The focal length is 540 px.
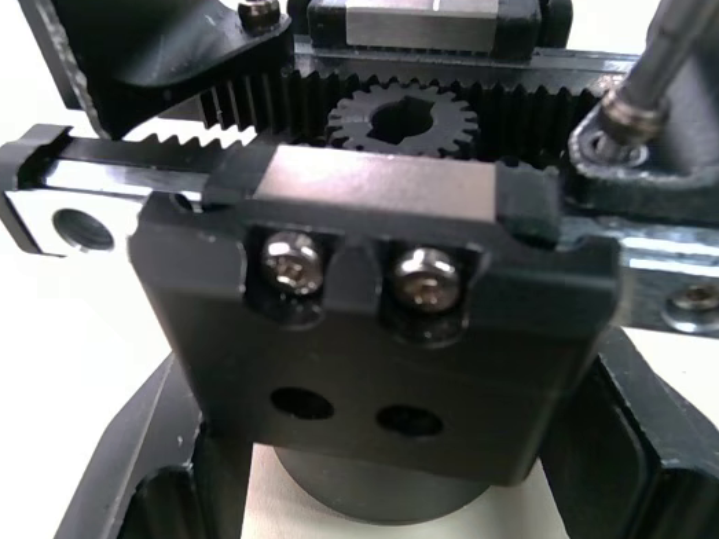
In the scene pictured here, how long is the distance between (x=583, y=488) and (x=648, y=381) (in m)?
0.016

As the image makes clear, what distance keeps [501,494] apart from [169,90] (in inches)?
3.07

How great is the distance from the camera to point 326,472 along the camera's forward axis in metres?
0.075

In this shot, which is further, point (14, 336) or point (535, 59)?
point (14, 336)

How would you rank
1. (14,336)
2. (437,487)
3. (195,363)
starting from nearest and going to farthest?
(195,363), (437,487), (14,336)

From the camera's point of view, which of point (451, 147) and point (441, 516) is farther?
point (441, 516)

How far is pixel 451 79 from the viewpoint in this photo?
64 mm

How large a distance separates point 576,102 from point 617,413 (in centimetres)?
3.6

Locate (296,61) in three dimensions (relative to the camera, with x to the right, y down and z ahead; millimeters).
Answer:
(-8, -26, 67)

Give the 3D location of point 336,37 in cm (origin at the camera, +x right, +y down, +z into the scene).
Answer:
(-0.3, -2.9, 6.8)

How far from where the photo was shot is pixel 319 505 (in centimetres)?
8.8

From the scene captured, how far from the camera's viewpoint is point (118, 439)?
2.35 inches

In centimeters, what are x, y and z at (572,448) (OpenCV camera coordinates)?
(2.7, 2.3, 7.0)

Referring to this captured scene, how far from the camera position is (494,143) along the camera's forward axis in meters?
0.068

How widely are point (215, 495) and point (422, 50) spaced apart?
6.0cm

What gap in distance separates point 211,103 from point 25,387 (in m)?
0.071

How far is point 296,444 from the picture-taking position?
0.058 m

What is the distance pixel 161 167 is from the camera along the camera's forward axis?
54mm

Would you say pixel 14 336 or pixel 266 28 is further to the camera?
pixel 14 336

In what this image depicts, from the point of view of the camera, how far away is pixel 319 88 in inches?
2.60

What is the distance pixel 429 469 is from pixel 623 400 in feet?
0.079

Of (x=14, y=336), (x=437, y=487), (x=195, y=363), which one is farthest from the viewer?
(x=14, y=336)

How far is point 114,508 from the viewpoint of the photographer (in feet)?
0.172
